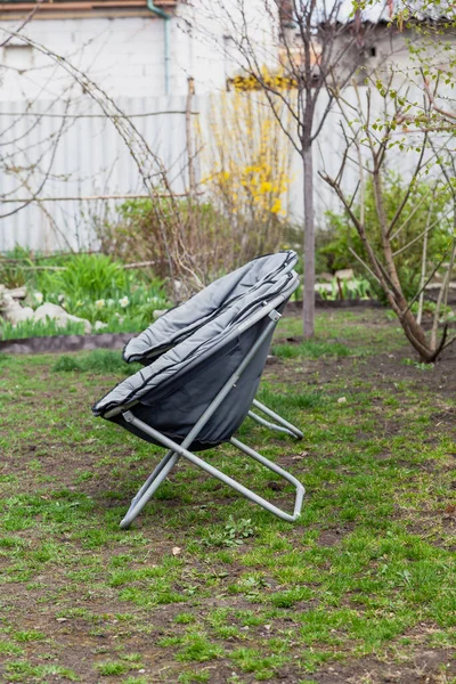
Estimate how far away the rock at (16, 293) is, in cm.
954.7
